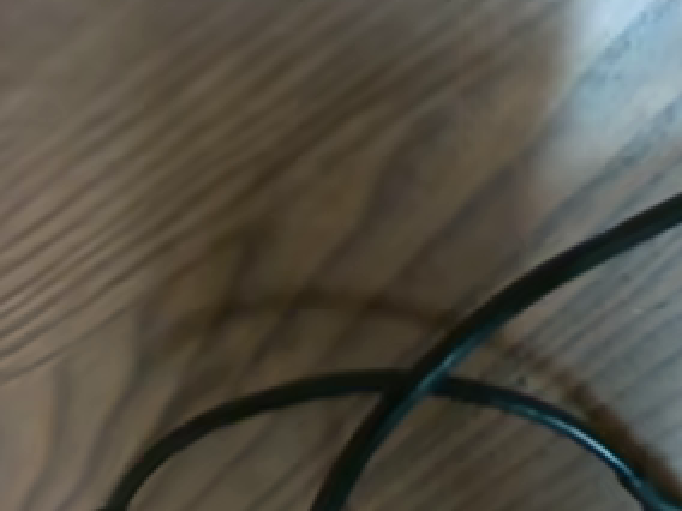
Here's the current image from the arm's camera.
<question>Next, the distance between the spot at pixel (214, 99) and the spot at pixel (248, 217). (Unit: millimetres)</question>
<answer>Straight line: 27 mm.</answer>
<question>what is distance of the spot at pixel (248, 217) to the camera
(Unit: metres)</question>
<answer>0.188 m from the camera.</answer>
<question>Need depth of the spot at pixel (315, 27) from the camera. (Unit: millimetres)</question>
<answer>The camera is 171 mm from the spot at pixel (315, 27).</answer>
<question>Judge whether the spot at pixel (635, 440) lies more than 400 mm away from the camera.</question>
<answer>no</answer>
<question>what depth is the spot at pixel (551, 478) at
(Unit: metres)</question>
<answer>The spot at pixel (551, 478) sits about 0.190 m away.</answer>
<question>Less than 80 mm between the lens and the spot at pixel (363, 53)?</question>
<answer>no</answer>
